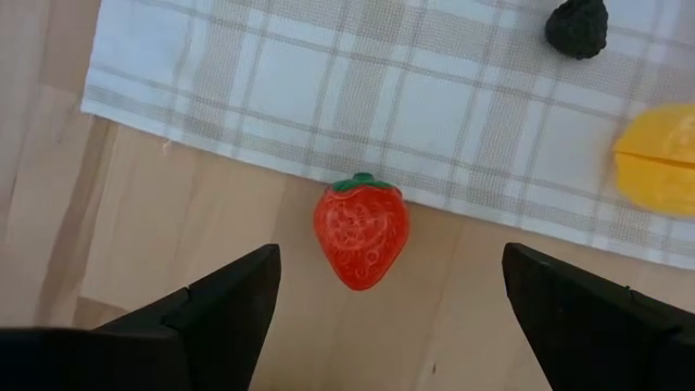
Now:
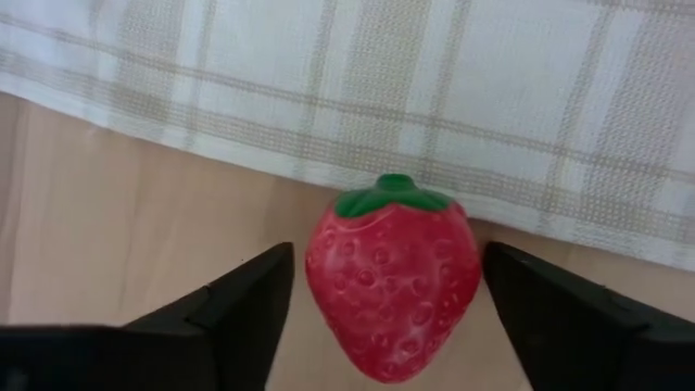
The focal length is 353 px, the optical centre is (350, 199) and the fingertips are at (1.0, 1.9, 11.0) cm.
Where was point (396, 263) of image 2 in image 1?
[365, 213]
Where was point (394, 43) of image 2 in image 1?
[364, 98]
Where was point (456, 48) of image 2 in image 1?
[398, 103]
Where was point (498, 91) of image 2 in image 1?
[421, 128]
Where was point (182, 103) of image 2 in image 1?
[231, 129]
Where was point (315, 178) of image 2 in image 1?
[314, 176]
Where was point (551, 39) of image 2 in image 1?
[448, 101]
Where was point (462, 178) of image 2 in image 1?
[401, 177]
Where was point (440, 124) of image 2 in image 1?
[388, 146]
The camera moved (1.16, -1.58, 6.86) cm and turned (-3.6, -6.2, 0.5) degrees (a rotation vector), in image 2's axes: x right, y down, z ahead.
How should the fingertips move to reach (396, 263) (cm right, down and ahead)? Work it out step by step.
Match in image 1: (365, 213)
Lens distortion: small
Corrected for the turn = (365, 213) rotated by (3.6, 6.2, -0.5) degrees = (404, 191)
Parallax in y = 191 − 263 = -72 px
Pixels from centre = 191 − 199 = -8 px
Depth = (focal length × move down − pixels from centre × move ahead) / parallax = (353 × (-1.58) − (-8) × 6.86) / (-72) = (-557.74 − (-54.88)) / (-72) = -502.86 / (-72) = 7.0 cm
Right of the camera = (x − centre x) × depth / focal length = (396 − 350) × 7.0 / 353 = 0.9 cm
Down from the camera = (y − centre y) × depth / focal length = (263 − 199) × 7.0 / 353 = 1.3 cm
From the fingertips = (right, down, depth) − fingertips = (0.9, 1.3, 7.0) − (1.0, 1.9, 11.0) = (-0.1, -0.6, -4.0) cm
Between the fingers? no
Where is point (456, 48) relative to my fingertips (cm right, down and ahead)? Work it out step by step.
Match in image 1: (398, 103)
Lens distortion: small
Corrected for the turn = (398, 103) rotated by (3.6, 6.2, -0.5) degrees = (438, 76)
Parallax in y = 76 − 48 = 28 px
Pixels from centre = 76 − 199 = -123 px
Depth = (focal length × move down − pixels from centre × move ahead) / parallax = (353 × (-1.58) − (-123) × 6.86) / 28 = (-557.74 − (-843.78)) / 28 = 286.04 / 28 = 10.2 cm
Right of the camera = (x − centre x) × depth / focal length = (456 − 350) × 10.2 / 353 = 3.1 cm
Down from the camera = (y − centre y) × depth / focal length = (48 − 199) × 10.2 / 353 = -4.4 cm
From the fingertips = (right, down, depth) − fingertips = (3.1, -4.4, 10.2) − (1.0, 1.9, 11.0) = (2.1, -6.3, -0.8) cm
Between the fingers? no
